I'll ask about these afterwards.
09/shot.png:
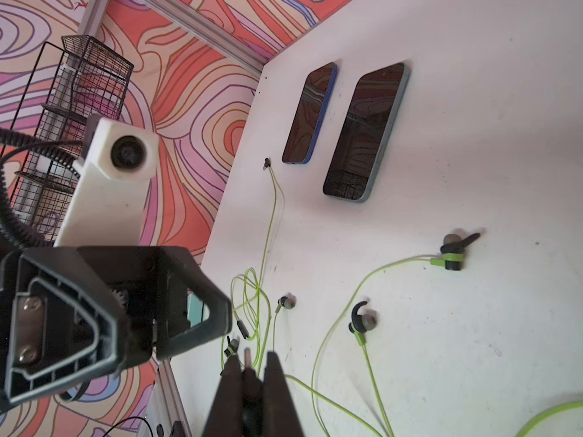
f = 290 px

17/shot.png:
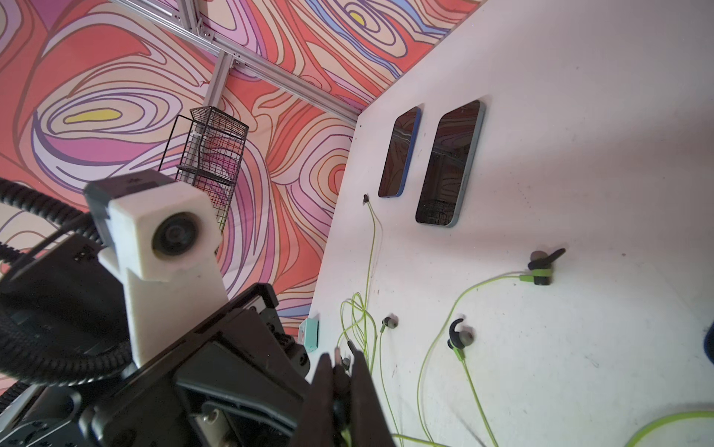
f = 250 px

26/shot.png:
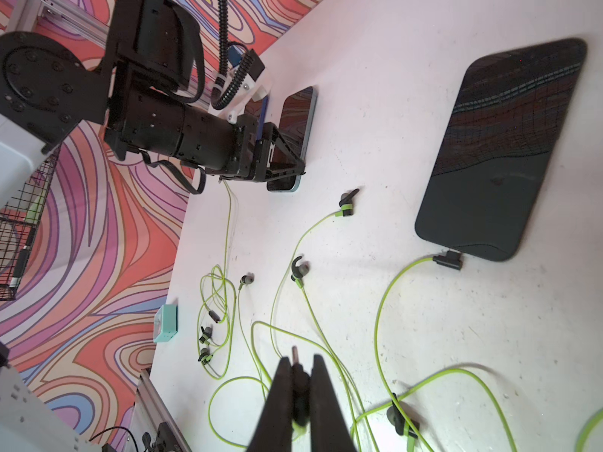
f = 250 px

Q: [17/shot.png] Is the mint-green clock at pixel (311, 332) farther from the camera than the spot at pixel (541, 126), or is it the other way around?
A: the mint-green clock at pixel (311, 332)
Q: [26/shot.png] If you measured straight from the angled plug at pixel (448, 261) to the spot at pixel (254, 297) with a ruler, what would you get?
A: ~27.0 cm
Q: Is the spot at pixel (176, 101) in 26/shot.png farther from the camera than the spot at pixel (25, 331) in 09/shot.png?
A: yes
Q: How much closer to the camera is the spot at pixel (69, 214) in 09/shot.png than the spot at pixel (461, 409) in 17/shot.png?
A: 7.4 cm
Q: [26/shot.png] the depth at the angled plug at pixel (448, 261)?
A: ~19.9 cm
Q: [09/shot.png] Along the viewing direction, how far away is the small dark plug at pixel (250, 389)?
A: ~8.0 cm
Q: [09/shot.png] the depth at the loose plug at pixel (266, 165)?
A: ~53.3 cm
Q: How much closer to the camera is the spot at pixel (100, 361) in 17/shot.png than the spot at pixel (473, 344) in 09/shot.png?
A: 10.9 cm
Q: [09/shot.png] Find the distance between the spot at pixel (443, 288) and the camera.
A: ~23.9 cm
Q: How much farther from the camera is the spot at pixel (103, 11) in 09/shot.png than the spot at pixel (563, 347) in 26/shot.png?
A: 40.0 cm
